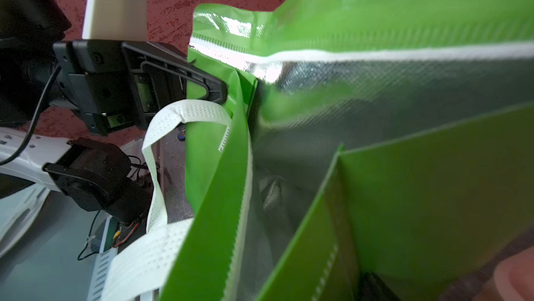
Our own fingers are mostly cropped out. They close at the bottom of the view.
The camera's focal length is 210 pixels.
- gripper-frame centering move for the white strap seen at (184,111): 0.07 metres to the left, 0.06 metres up
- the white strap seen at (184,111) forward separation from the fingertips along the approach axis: 0.07 metres
